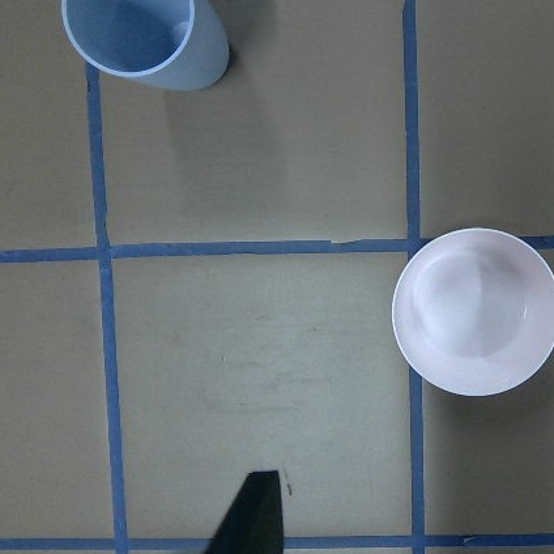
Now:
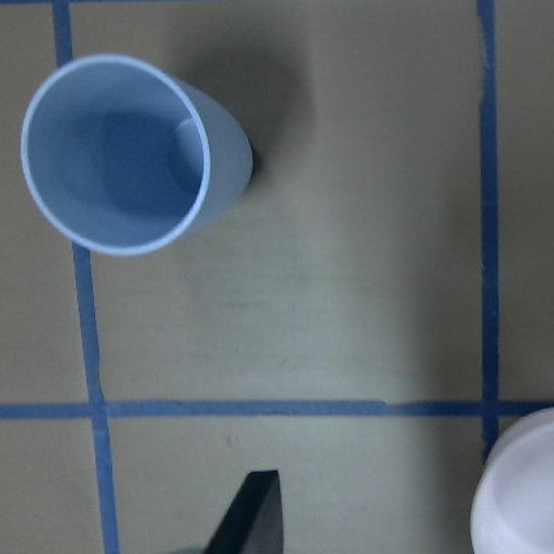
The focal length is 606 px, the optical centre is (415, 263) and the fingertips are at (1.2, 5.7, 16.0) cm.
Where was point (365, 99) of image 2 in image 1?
[315, 7]
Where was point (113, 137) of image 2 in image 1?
[124, 20]
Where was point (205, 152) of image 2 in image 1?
[192, 12]
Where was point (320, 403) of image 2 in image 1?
[280, 242]
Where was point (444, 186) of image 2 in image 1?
[376, 72]
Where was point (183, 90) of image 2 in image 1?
out of view
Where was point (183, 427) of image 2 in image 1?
[171, 265]
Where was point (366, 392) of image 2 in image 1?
[316, 233]
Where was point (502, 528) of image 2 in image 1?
[424, 338]
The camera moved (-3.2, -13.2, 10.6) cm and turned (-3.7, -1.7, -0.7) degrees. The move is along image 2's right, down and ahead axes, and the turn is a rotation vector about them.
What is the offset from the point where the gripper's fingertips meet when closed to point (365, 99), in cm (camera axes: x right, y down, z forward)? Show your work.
Match in image 1: (315, 7)
Lens distortion: small
Without the rotation = (315, 7) rotated by (3.7, 1.7, 0.7) degrees = (334, -40)
Shift in y = -40 - 99 = -139 px
Pixels from centre = -40 - 263 = -303 px
Depth = (focal length * move down - pixels from centre * move ahead) / shift = (606 * (-13.2) - (-303) * 10.6) / (-139) = (-7999.2 - (-3211.8)) / (-139) = -4787.4 / (-139) = 34.4 cm
Right of the camera = (x - centre x) * depth / focal length = (365 - 415) * 34.4 / 606 = -2.8 cm
Down from the camera = (y - centre y) * depth / focal length = (99 - 263) * 34.4 / 606 = -9.3 cm
From the fingertips = (right, down, depth) - fingertips = (-2.8, -9.3, 34.4) - (1.2, 5.7, 16.0) = (-4.0, -15.0, 18.4) cm
Between the fingers? no
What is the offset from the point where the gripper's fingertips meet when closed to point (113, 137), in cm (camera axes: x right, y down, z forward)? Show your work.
Match in image 1: (124, 20)
Lens distortion: small
Without the rotation = (124, 20) rotated by (3.7, 1.7, 0.7) degrees = (141, -26)
Shift in y = -26 - 137 = -163 px
Pixels from centre = -26 - 263 = -289 px
Depth = (focal length * move down - pixels from centre * move ahead) / shift = (606 * (-13.2) - (-289) * 10.6) / (-163) = (-7999.2 - (-3063.4)) / (-163) = -4935.8 / (-163) = 30.3 cm
Right of the camera = (x - centre x) * depth / focal length = (113 - 415) * 30.3 / 606 = -15.1 cm
Down from the camera = (y - centre y) * depth / focal length = (137 - 263) * 30.3 / 606 = -6.3 cm
From the fingertips = (right, down, depth) - fingertips = (-15.1, -6.3, 30.3) - (1.2, 5.7, 16.0) = (-16.3, -12.0, 14.3) cm
Between the fingers? no
